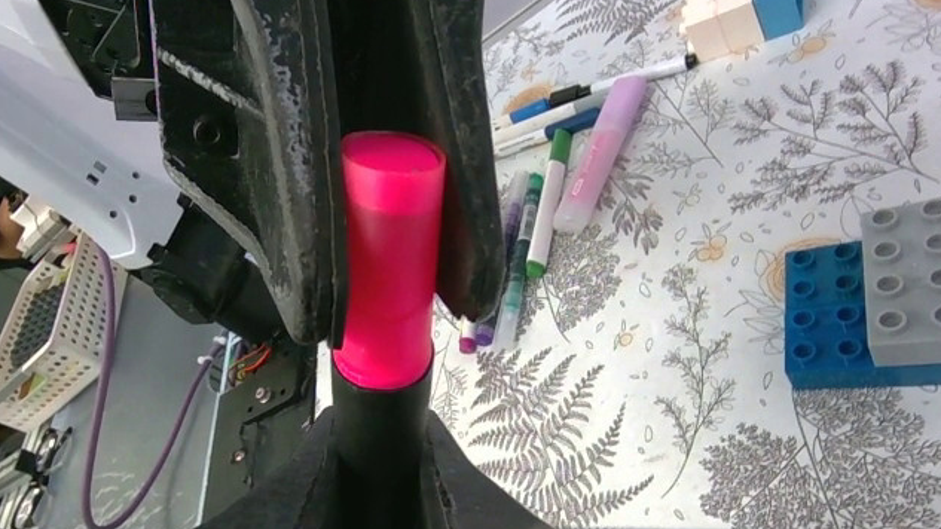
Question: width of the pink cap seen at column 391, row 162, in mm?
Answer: 13 mm

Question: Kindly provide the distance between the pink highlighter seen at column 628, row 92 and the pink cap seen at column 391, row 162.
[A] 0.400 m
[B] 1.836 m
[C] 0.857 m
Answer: A

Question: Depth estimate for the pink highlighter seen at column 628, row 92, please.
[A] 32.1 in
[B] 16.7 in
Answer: B

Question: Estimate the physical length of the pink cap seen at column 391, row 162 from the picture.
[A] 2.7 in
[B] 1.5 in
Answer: B

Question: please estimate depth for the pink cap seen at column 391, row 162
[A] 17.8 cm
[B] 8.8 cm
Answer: B

